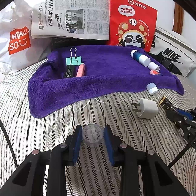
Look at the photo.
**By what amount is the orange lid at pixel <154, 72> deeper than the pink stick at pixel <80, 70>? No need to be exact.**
The camera's distance to the orange lid at pixel <154, 72> is greater than its distance to the pink stick at pixel <80, 70> by 29 millimeters.

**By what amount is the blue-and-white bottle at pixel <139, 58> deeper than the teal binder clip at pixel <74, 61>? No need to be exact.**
The camera's distance to the blue-and-white bottle at pixel <139, 58> is greater than its distance to the teal binder clip at pixel <74, 61> by 41 millimeters.

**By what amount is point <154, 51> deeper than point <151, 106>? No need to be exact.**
The camera's distance to point <154, 51> is greater than its distance to point <151, 106> by 228 millimeters.

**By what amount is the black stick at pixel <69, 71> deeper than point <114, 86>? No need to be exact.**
The camera's distance to the black stick at pixel <69, 71> is greater than its distance to point <114, 86> by 33 millimeters.

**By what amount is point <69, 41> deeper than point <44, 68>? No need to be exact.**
The camera's distance to point <69, 41> is greater than its distance to point <44, 68> by 124 millimeters.

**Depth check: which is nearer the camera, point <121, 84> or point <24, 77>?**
Between point <121, 84> and point <24, 77>, the one that comes first in depth is point <121, 84>.

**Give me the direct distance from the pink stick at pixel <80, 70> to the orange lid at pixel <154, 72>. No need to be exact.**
Between the pink stick at pixel <80, 70> and the orange lid at pixel <154, 72>, the distance is 198 millimeters.

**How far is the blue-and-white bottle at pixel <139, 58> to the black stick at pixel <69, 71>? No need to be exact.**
The black stick at pixel <69, 71> lies at a distance from the blue-and-white bottle at pixel <139, 58> of about 234 millimeters.

